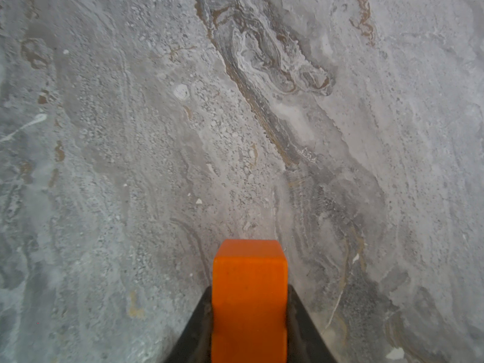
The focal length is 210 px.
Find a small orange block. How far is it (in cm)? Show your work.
Position in the image: (249, 287)
Opposite edges: (212, 303), (286, 304)
Apparent size = √((286 - 212)² + (304 - 303)²) = 74 px
Physical size ≈ 2.7 cm
Depth = focal length · physical size / apparent size = 210 · 2.7 / 74 = 7.7 cm
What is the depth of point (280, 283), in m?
0.08
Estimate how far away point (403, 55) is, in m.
0.17
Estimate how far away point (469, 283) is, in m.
0.15
